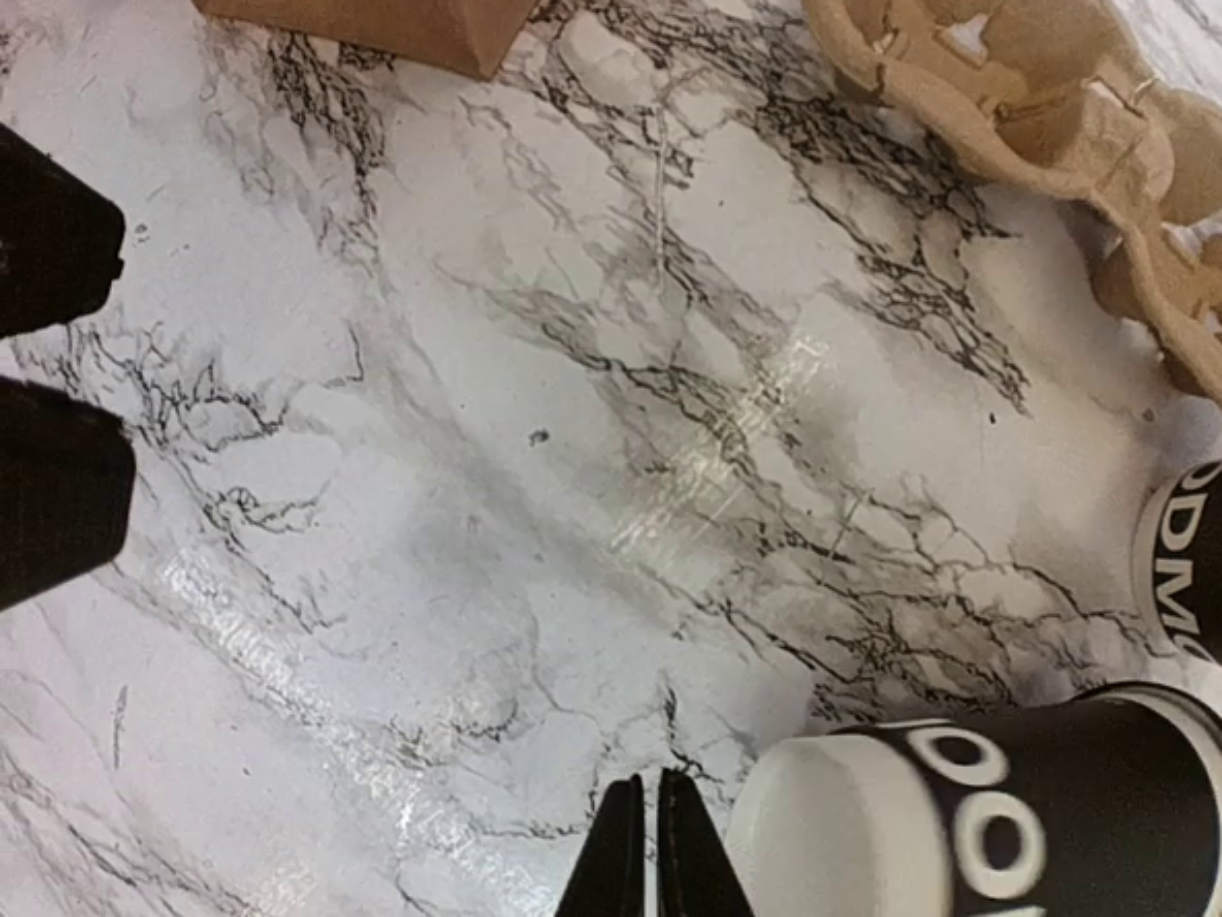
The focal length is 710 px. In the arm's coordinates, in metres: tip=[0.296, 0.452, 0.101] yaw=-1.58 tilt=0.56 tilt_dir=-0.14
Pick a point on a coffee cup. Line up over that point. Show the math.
Coffee cup: at (1033, 837)
Spot straight below the gripper: (621, 682)
Gap right in the image ≈ 0.062 m
Gap up in the image ≈ -0.012 m
Image right, in the arm's axes = (cos(yaw), sin(yaw)) = (cos(-1.58), sin(-1.58)) = (-0.009, -1.000)
Image up, in the arm's axes = (-sin(yaw), cos(yaw)) = (1.000, -0.009)
Move = gap right × image right + gap up × image up = 0.062 × (-0.009, -1.000) + (-0.012) × (1.000, -0.009) = (-0.013, -0.062) m
New position = tip + move = (0.296, 0.452) + (-0.013, -0.062) = (0.283, 0.390) m
Distance to move = √((-0.013)² + (-0.062)²) = 0.063 m
Lined up before the move (within 0.02 m)? 0.063 ≥ 0.02, so no
